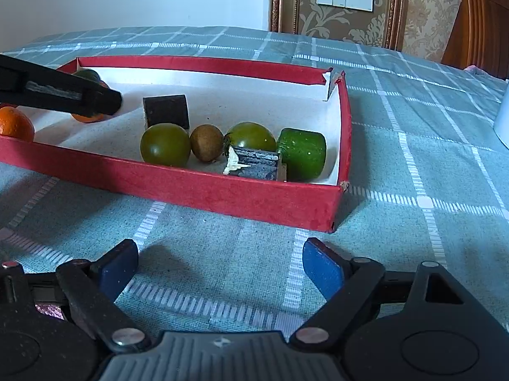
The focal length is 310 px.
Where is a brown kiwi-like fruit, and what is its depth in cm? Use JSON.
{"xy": [206, 142], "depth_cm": 21.4}
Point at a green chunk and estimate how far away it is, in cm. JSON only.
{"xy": [302, 148], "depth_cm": 19.2}
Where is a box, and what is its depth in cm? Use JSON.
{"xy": [224, 190], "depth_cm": 16.8}
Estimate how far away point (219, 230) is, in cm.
17.7
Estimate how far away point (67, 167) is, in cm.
19.8
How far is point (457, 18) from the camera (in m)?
0.719
